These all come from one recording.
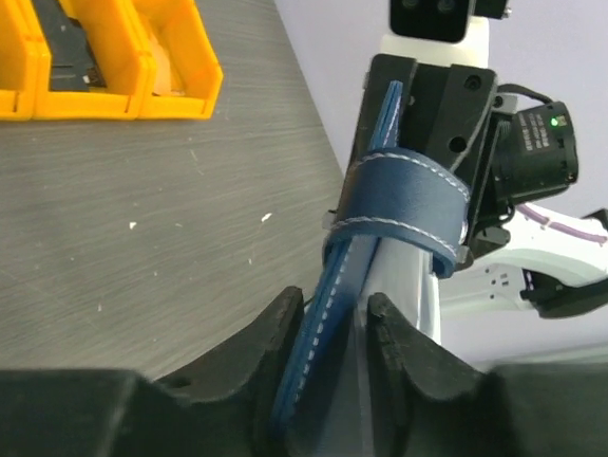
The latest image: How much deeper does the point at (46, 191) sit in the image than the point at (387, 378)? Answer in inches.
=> Something like 16.0 inches.
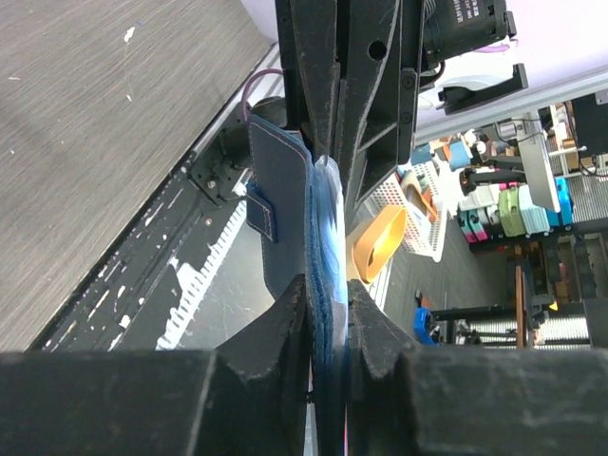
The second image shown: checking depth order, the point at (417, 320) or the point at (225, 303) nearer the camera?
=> The point at (225, 303) is nearer.
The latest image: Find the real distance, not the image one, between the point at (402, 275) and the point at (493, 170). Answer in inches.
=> About 73.0 inches apart.
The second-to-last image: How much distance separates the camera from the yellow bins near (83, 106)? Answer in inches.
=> Its depth is about 19.9 inches.
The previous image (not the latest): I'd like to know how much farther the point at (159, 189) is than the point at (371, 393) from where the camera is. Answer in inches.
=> The point at (159, 189) is farther by 18.8 inches.
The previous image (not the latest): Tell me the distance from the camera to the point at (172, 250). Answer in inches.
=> Looks like 22.9 inches.
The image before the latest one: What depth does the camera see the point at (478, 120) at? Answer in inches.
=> That's 7.8 inches.
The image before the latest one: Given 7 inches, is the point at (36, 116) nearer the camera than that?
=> No
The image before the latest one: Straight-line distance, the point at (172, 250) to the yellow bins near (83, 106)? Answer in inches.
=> 7.4 inches
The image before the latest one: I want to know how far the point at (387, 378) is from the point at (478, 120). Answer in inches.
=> I'd say 6.0 inches.
